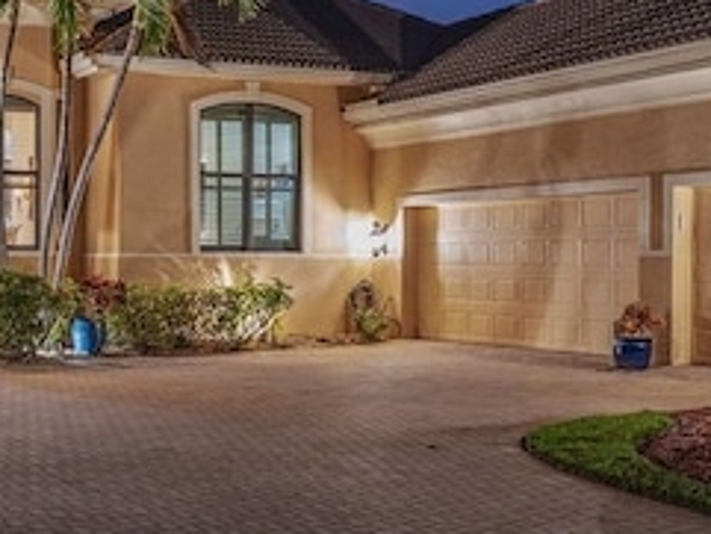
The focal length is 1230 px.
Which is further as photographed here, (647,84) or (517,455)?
(647,84)

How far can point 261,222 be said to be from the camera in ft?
66.3

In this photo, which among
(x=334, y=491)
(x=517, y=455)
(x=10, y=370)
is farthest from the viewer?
(x=10, y=370)

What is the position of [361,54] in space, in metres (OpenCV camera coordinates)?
(0.06, -3.74, 22.06)

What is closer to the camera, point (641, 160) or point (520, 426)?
point (520, 426)

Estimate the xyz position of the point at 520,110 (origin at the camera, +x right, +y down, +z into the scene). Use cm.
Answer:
(234, -228, 1873)

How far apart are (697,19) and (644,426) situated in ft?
23.6

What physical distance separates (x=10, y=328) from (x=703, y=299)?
29.4 ft

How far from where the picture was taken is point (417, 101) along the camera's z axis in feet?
64.9

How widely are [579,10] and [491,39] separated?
63.4 inches

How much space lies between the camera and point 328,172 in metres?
20.9

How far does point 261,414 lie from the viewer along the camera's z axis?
1213 centimetres

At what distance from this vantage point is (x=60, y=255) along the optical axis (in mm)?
17312

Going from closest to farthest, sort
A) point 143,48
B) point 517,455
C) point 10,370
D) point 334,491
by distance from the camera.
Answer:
point 334,491 < point 517,455 < point 10,370 < point 143,48

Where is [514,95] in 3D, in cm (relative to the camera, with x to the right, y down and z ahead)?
(223, -247, 1850)

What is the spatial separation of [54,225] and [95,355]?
2406 mm

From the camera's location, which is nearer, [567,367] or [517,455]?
[517,455]

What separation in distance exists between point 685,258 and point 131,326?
746cm

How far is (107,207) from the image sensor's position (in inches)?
742

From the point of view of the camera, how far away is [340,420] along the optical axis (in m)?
11.9

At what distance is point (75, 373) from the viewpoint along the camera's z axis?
15.1 m

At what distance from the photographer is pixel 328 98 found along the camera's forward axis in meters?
21.0

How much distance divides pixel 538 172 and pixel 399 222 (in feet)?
9.94
